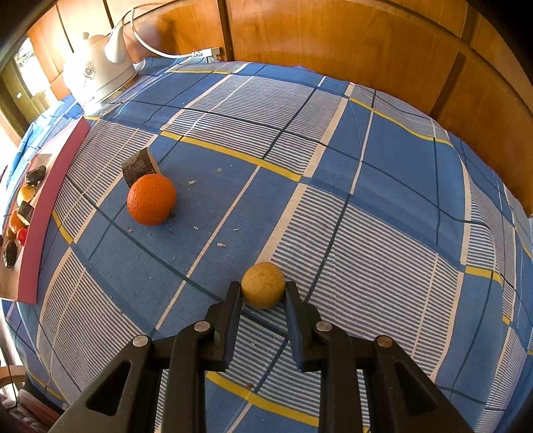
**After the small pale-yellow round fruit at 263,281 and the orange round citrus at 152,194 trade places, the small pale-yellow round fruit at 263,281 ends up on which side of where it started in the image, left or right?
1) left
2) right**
1

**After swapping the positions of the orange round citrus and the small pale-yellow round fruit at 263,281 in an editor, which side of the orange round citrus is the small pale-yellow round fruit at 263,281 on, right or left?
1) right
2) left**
2

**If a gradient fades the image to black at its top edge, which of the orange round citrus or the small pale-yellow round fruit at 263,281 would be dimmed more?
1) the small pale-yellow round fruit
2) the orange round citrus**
2

